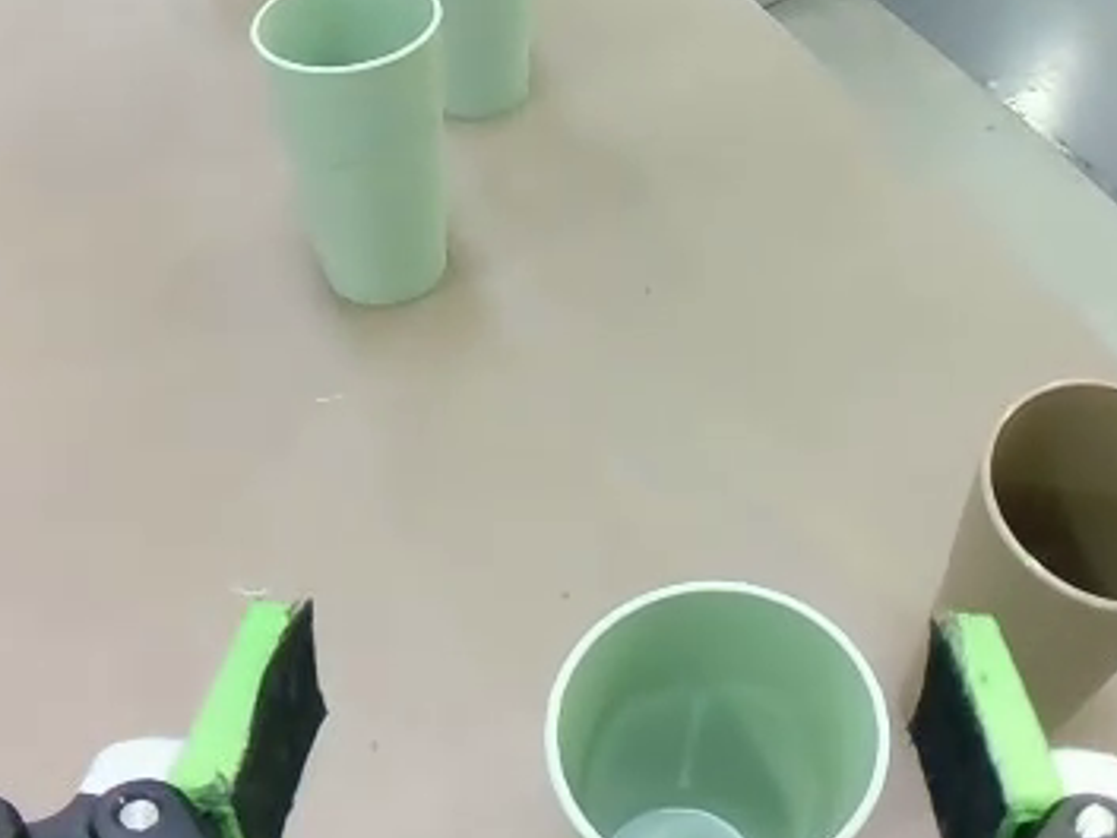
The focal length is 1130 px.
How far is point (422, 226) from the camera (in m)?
0.576
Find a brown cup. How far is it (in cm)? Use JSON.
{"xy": [1096, 523], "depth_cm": 37.2}
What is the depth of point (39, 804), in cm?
41.0
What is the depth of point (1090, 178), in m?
2.060
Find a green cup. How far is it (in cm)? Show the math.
Pixel: (343, 128)
Opposite edges: (281, 140), (437, 137)
Size in pixels = sqrt((437 - 281)**2 + (140 - 137)**2) = 156 px
True size ~ 7.4 cm
Distance from the camera = focal length * true size / size in pixels = 1130 * 7.4 / 156 = 53.6 cm
